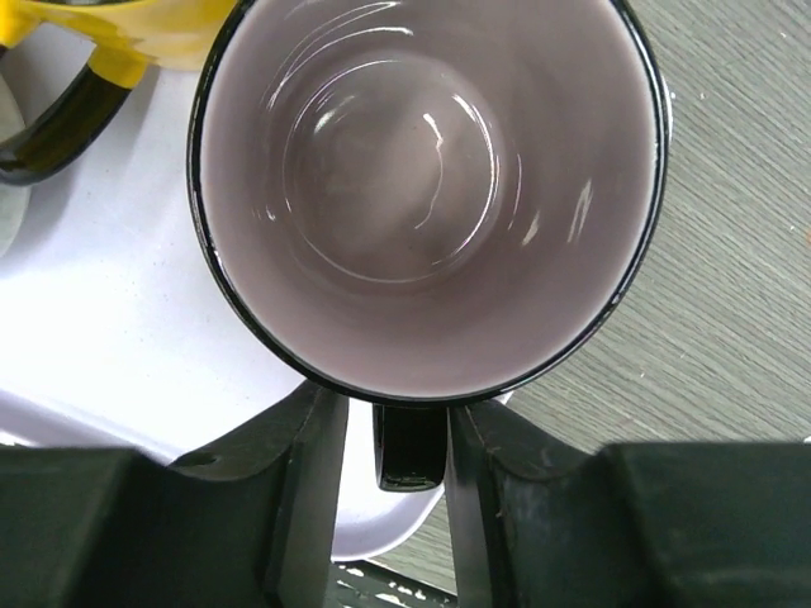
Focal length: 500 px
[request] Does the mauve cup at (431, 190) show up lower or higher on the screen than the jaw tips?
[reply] higher
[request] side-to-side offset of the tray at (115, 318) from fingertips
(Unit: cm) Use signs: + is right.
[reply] -10
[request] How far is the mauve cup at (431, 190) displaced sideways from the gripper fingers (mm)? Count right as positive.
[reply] +13
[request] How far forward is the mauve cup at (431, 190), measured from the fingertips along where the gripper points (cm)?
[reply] 5
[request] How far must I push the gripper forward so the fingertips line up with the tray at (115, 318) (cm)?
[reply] 3
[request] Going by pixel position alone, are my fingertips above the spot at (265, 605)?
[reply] yes
